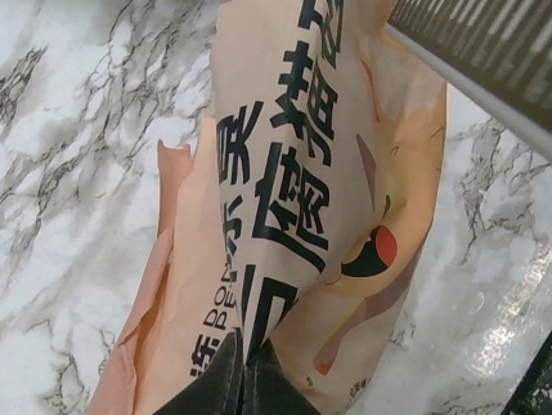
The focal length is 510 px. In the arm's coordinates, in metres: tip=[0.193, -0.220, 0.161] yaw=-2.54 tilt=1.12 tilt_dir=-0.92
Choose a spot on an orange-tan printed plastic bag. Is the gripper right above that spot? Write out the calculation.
Orange-tan printed plastic bag: pixel (297, 213)
Going straight down, the gripper lands at: (249, 346)
Gap right in the picture ~ 0.017 m
Gap up in the picture ~ 0.031 m
Picture right, in the arm's axes = (cos(yaw), sin(yaw)) = (cos(-2.54), sin(-2.54)) = (-0.824, -0.566)
Picture up, in the arm's axes = (-sin(yaw), cos(yaw)) = (0.566, -0.824)
Move = gap right * picture right + gap up * picture up = 0.017 * (-0.824, -0.566) + 0.031 * (0.566, -0.824) = (0.004, -0.035) m
Goal = tip + move = (0.193, -0.220) + (0.004, -0.035) = (0.197, -0.255) m
Distance to move = sqrt(0.004**2 + (-0.035)**2) = 0.035 m
Lined up (within 0.02 m)? 0.035 >= 0.02, so no
